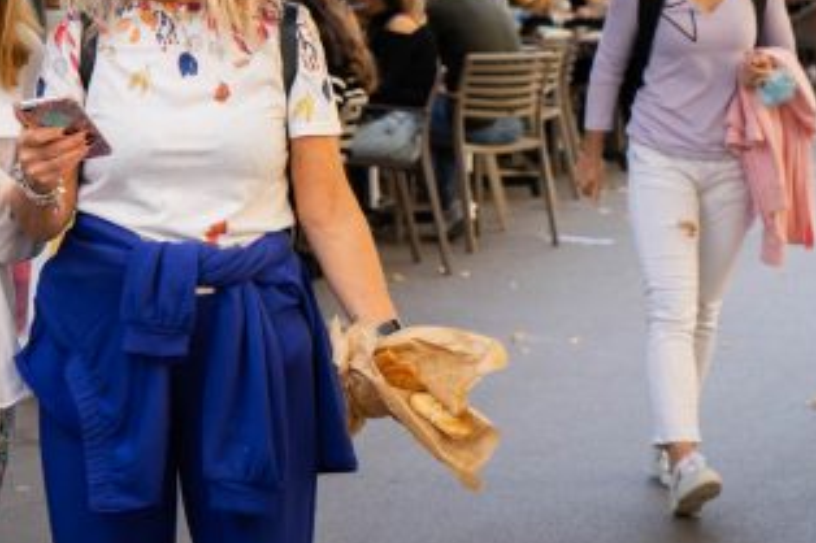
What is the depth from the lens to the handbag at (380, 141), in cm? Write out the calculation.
Edges: (349, 137), (422, 137)
True size parallel to the image plane ≈ 34.1 cm
Apparent size = 422 - 349 = 73 px
Focal length ≈ 2620 px
Distance = focal length * true size / apparent size = 2620 * 34.1 / 73 = 1223.9 cm
